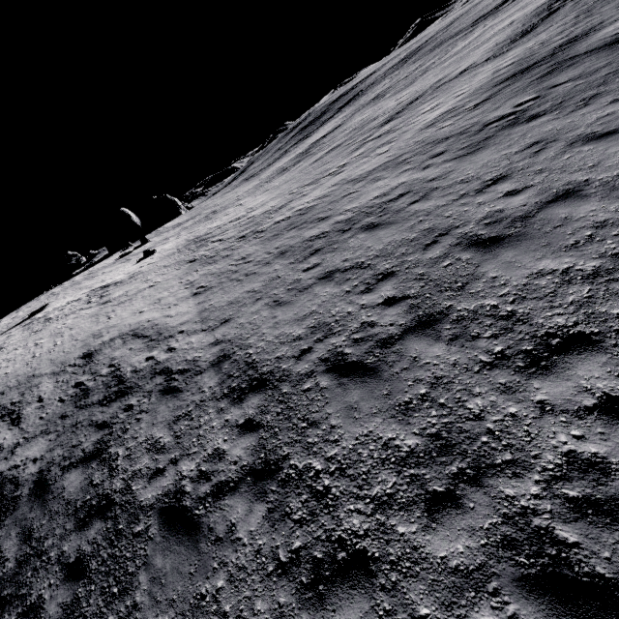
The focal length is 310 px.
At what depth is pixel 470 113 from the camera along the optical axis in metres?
13.7

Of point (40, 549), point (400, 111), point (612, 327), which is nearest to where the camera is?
point (612, 327)

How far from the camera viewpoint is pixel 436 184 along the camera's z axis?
33.5 ft

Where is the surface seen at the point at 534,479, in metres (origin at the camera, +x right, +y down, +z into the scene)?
(2.51, 1.89, 3.45)

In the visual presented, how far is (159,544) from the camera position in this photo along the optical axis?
17.8 feet

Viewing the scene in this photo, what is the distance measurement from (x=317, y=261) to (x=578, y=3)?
74.7 ft

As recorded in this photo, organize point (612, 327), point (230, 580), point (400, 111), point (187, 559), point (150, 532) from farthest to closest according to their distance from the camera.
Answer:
1. point (400, 111)
2. point (150, 532)
3. point (187, 559)
4. point (230, 580)
5. point (612, 327)

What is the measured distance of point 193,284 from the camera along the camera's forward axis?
16.0 meters

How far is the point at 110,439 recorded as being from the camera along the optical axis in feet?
28.2

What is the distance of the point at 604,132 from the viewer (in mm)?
7340

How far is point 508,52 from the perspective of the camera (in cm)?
1839

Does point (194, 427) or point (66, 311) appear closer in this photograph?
point (194, 427)

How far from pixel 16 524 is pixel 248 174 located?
73.9 meters

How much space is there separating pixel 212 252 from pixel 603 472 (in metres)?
19.6

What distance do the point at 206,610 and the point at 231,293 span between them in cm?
965

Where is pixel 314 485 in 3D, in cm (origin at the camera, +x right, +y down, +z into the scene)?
(8, 273, 480)

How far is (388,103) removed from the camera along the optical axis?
3167 centimetres

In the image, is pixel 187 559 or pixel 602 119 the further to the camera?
pixel 602 119

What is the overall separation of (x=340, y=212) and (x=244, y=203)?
2324 centimetres

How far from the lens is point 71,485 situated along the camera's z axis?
7848 mm

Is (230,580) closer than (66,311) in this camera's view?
Yes

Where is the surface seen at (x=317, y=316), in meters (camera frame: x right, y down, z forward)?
(0.22, 0.19, 8.11)

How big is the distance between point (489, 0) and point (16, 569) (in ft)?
229
